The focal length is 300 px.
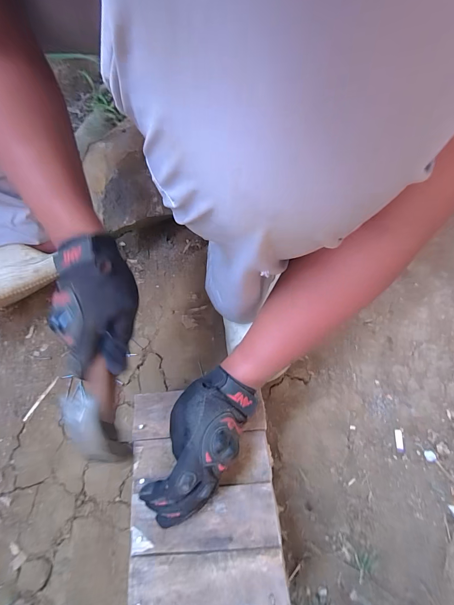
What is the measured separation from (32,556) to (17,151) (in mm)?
510

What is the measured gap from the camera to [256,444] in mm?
381

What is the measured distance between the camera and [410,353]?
1.664 feet

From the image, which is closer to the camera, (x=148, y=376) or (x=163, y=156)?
(x=163, y=156)

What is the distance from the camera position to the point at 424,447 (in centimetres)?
45.5

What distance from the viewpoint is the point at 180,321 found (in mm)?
548

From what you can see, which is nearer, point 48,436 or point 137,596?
point 137,596

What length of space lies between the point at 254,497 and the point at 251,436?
0.067 meters

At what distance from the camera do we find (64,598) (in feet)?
1.230

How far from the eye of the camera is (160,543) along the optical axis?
1.098ft

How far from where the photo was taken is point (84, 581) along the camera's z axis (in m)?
0.383

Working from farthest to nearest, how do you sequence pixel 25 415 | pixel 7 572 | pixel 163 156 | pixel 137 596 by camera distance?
1. pixel 25 415
2. pixel 7 572
3. pixel 137 596
4. pixel 163 156

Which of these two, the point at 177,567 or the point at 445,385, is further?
the point at 445,385

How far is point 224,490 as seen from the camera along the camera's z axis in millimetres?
355

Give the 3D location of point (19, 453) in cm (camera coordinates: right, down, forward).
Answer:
(-32.4, 23.6, 45.2)

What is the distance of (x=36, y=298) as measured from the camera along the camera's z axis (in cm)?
57.7

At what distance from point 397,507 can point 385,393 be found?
0.508ft

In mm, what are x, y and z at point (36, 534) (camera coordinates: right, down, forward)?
(-268, 326, 404)

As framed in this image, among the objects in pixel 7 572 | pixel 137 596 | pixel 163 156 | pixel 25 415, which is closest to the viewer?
pixel 163 156

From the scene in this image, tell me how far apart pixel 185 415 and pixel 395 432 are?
0.339 metres

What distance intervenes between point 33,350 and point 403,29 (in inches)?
23.90

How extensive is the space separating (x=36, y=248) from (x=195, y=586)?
1.740ft

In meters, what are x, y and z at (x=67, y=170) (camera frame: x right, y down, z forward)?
(-0.171, -0.141, 0.325)
